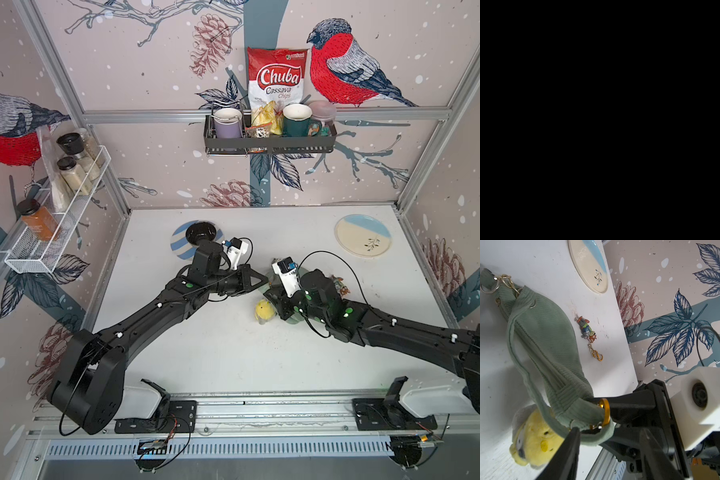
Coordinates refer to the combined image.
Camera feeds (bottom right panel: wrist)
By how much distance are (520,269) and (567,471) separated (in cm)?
33.2

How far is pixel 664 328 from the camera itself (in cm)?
63.6

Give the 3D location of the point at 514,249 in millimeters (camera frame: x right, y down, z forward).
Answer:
(-165, -200, 273)

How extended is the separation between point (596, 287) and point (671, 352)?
459mm

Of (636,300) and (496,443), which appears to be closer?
(496,443)

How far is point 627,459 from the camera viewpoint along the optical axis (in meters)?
0.159

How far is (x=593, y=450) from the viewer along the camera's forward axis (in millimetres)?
364

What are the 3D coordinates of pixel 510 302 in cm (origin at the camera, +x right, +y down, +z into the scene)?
(-14.6, -8.8, 23.3)

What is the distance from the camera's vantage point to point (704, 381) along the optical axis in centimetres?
9.2

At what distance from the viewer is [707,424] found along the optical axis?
103 mm

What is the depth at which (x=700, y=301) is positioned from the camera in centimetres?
53.3

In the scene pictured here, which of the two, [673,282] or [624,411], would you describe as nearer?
[624,411]

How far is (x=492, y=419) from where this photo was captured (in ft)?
0.687

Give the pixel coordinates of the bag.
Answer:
(546,339)

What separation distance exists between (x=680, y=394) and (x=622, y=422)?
7.3cm

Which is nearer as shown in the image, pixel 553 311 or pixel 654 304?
pixel 553 311

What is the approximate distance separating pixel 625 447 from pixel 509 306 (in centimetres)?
26.0

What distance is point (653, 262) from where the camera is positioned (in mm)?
584
